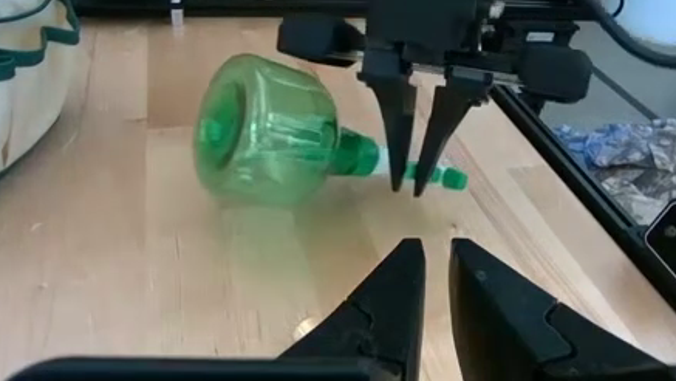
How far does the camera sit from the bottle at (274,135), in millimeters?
roughly 281 mm
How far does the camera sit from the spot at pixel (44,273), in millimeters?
roughly 306 mm
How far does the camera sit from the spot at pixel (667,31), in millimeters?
roughly 2739 mm
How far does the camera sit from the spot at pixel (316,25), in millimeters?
roughly 312 mm
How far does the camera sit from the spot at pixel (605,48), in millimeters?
roughly 2689 mm
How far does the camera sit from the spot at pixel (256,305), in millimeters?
roughly 302 mm
